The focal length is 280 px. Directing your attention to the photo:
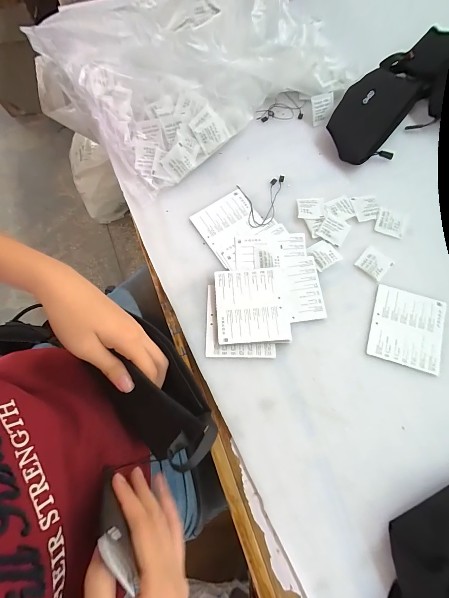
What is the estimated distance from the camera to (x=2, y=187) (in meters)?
1.595

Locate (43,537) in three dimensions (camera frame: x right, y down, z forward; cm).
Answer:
(-12.3, 16.2, 18.8)

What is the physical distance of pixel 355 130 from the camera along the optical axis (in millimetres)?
445

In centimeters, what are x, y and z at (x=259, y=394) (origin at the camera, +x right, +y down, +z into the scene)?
(4.3, 11.9, 34.7)

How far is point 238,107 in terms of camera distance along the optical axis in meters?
0.452

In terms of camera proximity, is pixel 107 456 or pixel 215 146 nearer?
pixel 107 456

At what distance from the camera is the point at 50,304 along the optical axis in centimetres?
23.9

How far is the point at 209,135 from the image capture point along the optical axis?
1.407 feet

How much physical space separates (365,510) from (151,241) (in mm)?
432

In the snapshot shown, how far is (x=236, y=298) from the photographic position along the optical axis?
373 millimetres

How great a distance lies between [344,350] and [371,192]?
10.00 inches

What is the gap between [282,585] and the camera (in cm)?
29.7

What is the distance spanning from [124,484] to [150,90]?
49.5 cm

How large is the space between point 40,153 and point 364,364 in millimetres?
1878

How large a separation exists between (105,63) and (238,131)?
21.8 cm

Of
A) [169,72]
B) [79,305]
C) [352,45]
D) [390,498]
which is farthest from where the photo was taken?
[352,45]

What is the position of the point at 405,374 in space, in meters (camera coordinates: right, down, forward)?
(0.232, 0.097, 0.356)

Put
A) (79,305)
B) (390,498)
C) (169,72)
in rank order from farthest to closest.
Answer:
(169,72), (390,498), (79,305)

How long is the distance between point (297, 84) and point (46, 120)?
1596 millimetres

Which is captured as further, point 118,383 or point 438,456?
point 438,456

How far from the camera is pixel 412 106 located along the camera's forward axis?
0.471 metres

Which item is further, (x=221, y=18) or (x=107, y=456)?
(x=221, y=18)

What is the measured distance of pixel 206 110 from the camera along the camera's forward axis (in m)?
0.418
